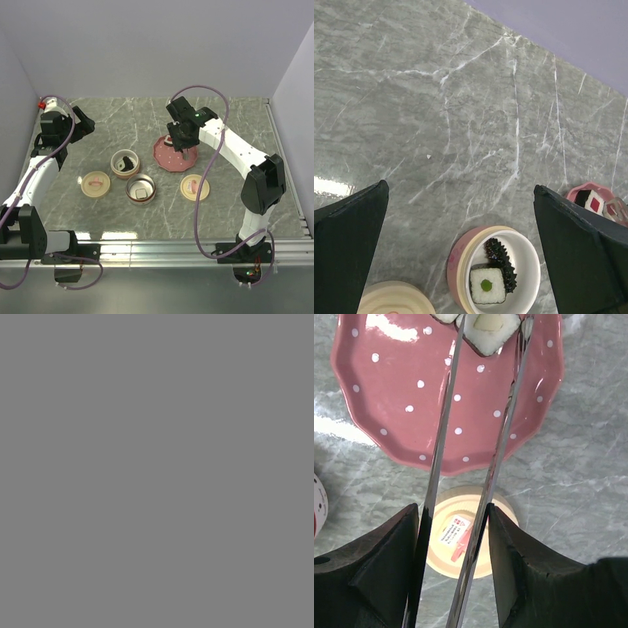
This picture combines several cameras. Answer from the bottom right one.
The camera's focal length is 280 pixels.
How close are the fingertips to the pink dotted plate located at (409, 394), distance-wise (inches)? ~5.8 in
